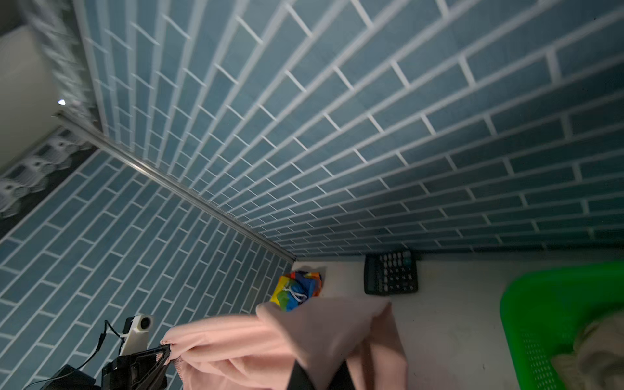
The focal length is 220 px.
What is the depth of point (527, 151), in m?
0.294
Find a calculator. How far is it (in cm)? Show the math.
Pixel: (392, 273)
Opposite edges: (363, 275), (417, 271)
Apparent span = sqrt((417 - 363)^2 + (275 - 271)^2) = 54 px
True span ≈ 15.2 cm
Depth = focal length * true span / apparent span = 220 * 15.2 / 54 = 61.9 cm
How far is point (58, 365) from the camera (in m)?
0.586
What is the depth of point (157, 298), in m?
0.744
